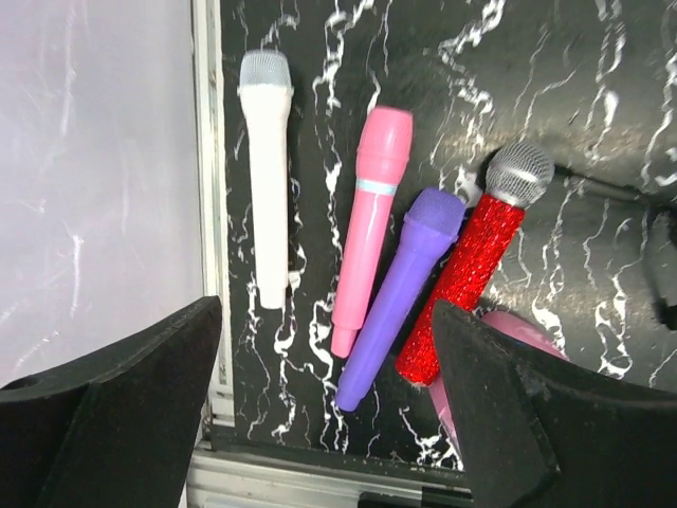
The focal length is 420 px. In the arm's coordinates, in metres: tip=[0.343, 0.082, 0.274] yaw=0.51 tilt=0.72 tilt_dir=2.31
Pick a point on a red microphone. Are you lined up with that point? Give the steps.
Red microphone: at (520, 171)
Spot straight below the gripper: (377, 234)
Error right in the image ≈ 0.112 m
Error up in the image ≈ 0.055 m
Image right, in the arm's axes = (cos(yaw), sin(yaw)) = (cos(0.51), sin(0.51)) = (0.873, 0.488)
Image up, in the arm's axes = (-sin(yaw), cos(yaw)) = (-0.488, 0.873)
Move = error right * image right + error up * image up = 0.112 * (0.873, 0.488) + 0.055 * (-0.488, 0.873) = (0.071, 0.103) m
Goal = tip + move = (0.343, 0.082) + (0.071, 0.103) = (0.414, 0.185) m
Distance to move = sqrt(0.071^2 + 0.103^2) = 0.125 m
Lined up (within 0.02 m)? 0.125 >= 0.02, so no
